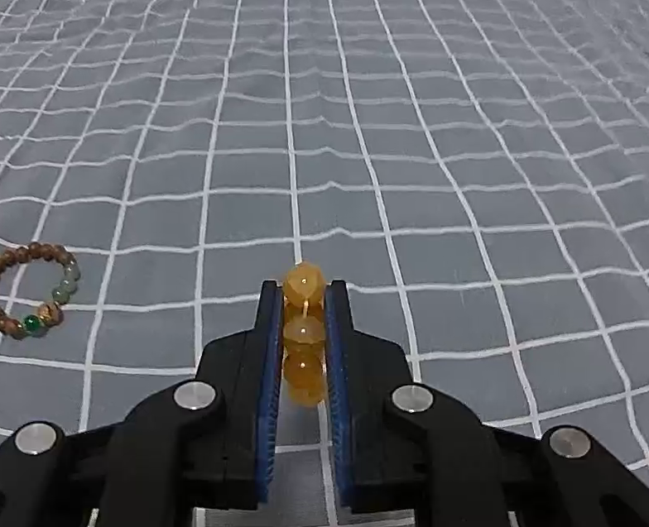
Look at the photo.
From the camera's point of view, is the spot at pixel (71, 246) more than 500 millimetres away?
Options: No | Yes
No
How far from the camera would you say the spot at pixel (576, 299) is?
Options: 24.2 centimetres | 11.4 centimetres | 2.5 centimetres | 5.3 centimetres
24.2 centimetres
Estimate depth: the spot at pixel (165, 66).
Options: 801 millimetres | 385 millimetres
385 millimetres
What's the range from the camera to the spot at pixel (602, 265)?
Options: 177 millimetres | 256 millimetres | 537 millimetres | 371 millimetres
256 millimetres
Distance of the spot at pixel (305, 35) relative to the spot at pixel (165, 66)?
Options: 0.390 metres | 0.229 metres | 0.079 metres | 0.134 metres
0.134 metres
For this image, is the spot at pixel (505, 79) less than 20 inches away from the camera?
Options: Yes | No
Yes
